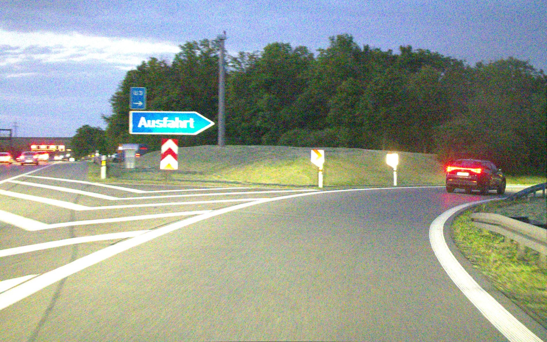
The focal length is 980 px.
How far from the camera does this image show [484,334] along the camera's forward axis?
8550 mm

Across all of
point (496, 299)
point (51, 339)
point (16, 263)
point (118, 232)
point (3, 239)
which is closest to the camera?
point (51, 339)

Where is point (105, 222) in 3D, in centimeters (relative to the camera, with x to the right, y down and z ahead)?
(-307, 100, 1803)

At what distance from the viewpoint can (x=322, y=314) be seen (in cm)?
917

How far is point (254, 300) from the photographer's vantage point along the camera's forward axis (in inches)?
386

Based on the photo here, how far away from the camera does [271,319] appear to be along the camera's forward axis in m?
8.75

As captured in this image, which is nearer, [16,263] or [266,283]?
[266,283]

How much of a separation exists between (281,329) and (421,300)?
2596 millimetres

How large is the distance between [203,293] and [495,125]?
62875 millimetres

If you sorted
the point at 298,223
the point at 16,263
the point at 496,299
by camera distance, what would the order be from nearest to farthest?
the point at 496,299 → the point at 16,263 → the point at 298,223

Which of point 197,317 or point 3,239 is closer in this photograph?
point 197,317

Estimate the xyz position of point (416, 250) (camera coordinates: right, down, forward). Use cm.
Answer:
(235, 134, 1586)

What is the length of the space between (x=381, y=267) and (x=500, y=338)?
4739 millimetres

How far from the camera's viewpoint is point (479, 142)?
68.9m

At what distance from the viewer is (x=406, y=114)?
72.3 metres

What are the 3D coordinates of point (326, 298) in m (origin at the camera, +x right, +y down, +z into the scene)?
(0.58, 1.38, 10.31)

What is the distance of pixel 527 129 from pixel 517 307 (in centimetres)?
6939

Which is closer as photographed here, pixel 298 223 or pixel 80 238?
pixel 80 238

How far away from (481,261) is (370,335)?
6894 millimetres

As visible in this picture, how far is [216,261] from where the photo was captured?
1303cm

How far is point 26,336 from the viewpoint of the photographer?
7633 mm

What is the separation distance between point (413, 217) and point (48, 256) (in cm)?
1339

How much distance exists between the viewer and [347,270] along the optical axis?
41.4 feet
